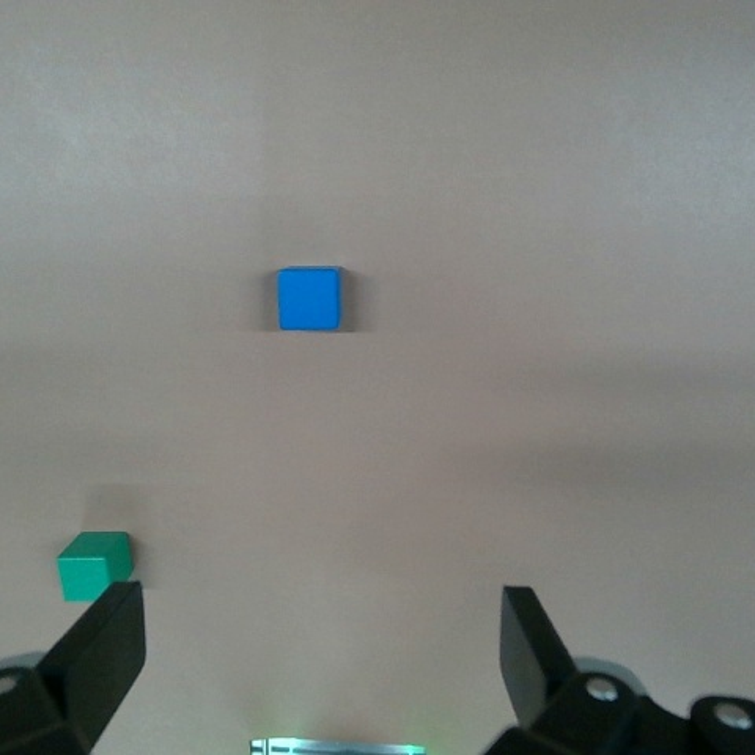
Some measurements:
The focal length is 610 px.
<question>I'm aiming for the blue block seen at (307, 290): left or right from here? Tell me briefly.</question>
<answer>The answer is left.</answer>
<question>The blue block seen at (307, 290) — how far ahead of the fingertips along the approach axis? Tell me briefly.</question>
<answer>353 millimeters from the fingertips.</answer>
<question>For pointing straight at the blue block seen at (307, 290), is the needed shift up or down in the camera frame? Tell me briefly.</question>
<answer>Move up in the image.</answer>
